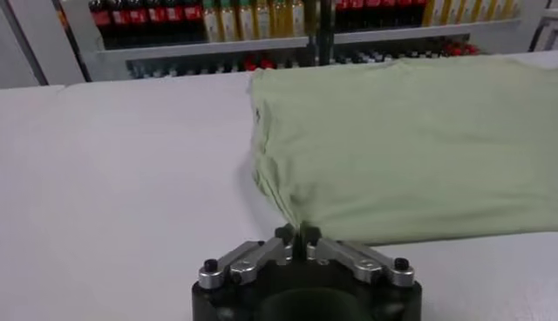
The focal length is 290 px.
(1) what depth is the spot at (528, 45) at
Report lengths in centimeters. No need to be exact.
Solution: 130 cm
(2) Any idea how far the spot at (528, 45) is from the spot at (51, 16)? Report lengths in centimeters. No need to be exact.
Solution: 250 cm
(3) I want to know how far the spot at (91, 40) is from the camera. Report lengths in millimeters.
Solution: 1151 mm
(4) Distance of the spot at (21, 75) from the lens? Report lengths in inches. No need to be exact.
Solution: 71 in
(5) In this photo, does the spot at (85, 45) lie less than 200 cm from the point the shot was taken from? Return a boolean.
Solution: True
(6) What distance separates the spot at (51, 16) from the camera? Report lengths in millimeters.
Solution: 1653 mm
